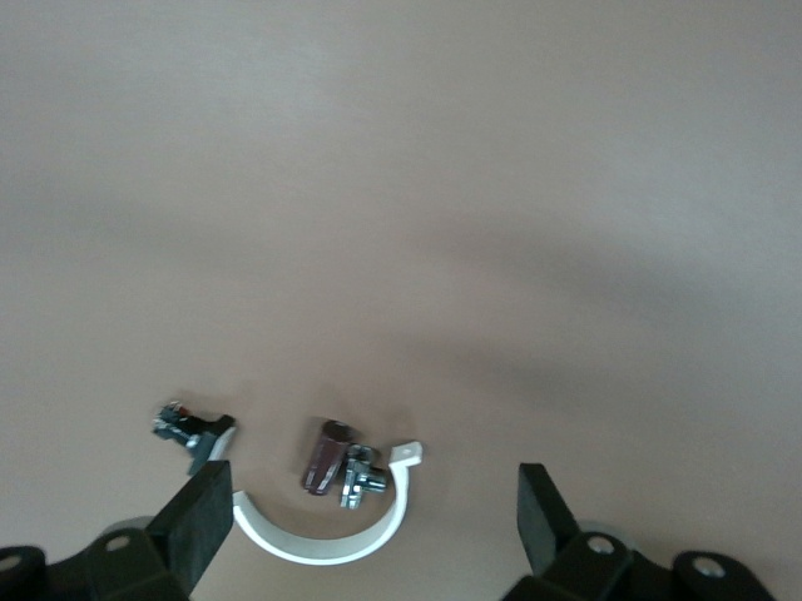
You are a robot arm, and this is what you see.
wrist-cam fingertip alignment to the clips at (x=374, y=526) (m; use signs: + is right and up) = (-0.02, -0.17)
fingertip plane to the clips at (x=374, y=526) (m) = 0.28
